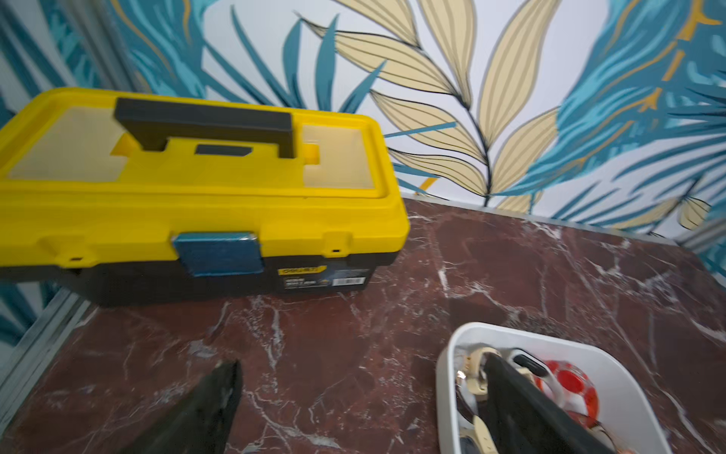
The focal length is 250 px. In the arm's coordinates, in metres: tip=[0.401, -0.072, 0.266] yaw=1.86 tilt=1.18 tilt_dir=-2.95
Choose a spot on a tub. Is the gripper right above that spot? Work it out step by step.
Tub: at (446, 365)
Where the gripper would land: (314, 425)
Gap right in the picture ≈ 0.135 m
Gap up in the picture ≈ 0.047 m
Picture right, in the arm's axes = (cos(yaw), sin(yaw)) = (cos(1.86), sin(1.86)) = (-0.285, 0.958)
Picture up, in the arm's axes = (-sin(yaw), cos(yaw)) = (-0.958, -0.285)
Move = gap right * picture right + gap up * picture up = 0.135 * (-0.285, 0.958) + 0.047 * (-0.958, -0.285) = (-0.084, 0.116) m
Goal = tip + move = (0.401, -0.072) + (-0.084, 0.116) = (0.317, 0.044) m
Distance to move = sqrt((-0.084)^2 + 0.116^2) = 0.143 m
Lined up (within 0.02 m)? 0.143 >= 0.02, so no
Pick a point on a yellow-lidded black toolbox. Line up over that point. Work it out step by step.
Yellow-lidded black toolbox: at (176, 177)
Where the gripper would land: (314, 425)
Gap right in the picture ≈ -0.144 m
Gap up in the picture ≈ 0.144 m
Picture right, in the arm's axes = (cos(yaw), sin(yaw)) = (cos(1.86), sin(1.86)) = (-0.285, 0.958)
Picture up, in the arm's axes = (-sin(yaw), cos(yaw)) = (-0.958, -0.285)
Move = gap right * picture right + gap up * picture up = -0.144 * (-0.285, 0.958) + 0.144 * (-0.958, -0.285) = (-0.097, -0.179) m
Goal = tip + move = (0.401, -0.072) + (-0.097, -0.179) = (0.304, -0.251) m
Distance to move = sqrt((-0.097)^2 + (-0.179)^2) = 0.204 m
Lined up already (within 0.02 m)? 0.204 >= 0.02, so no
